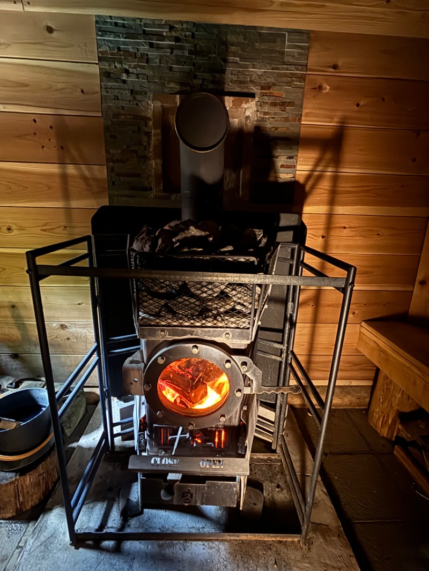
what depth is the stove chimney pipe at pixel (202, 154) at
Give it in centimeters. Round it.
113
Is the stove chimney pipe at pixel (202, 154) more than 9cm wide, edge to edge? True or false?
true
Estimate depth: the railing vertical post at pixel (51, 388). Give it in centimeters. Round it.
101
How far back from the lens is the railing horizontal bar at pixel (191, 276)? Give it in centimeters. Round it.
91
